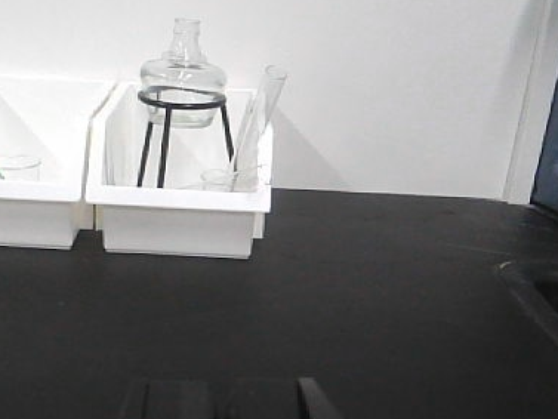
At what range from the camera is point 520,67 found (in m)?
0.865

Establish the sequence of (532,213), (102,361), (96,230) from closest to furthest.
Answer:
(102,361)
(96,230)
(532,213)

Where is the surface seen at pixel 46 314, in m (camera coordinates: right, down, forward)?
(-0.172, 0.078, 0.531)

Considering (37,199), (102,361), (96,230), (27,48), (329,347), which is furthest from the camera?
(27,48)

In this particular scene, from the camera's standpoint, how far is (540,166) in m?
0.883

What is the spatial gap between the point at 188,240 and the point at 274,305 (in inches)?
4.56

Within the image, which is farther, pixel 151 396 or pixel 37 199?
pixel 37 199

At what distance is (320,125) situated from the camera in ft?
2.831

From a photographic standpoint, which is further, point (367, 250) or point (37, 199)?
point (367, 250)

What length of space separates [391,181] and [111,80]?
1.153ft

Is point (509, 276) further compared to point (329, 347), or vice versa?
point (509, 276)

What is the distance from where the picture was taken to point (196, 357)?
0.495m

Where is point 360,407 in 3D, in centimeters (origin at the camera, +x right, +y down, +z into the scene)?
(5.1, 12.4, 45.9)

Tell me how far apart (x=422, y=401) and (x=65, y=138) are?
0.517 metres

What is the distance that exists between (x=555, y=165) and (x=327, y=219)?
0.275 meters

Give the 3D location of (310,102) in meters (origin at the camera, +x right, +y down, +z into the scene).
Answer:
(0.035, -0.122, 0.851)

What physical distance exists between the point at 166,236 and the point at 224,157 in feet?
0.403

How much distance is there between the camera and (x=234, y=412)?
10.4 cm

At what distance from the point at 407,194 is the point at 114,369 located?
51.3 centimetres

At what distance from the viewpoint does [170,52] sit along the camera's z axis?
0.674 m

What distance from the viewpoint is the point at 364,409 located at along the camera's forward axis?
458 millimetres

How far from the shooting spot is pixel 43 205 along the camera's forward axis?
62.3cm

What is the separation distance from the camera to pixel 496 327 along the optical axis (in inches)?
23.06
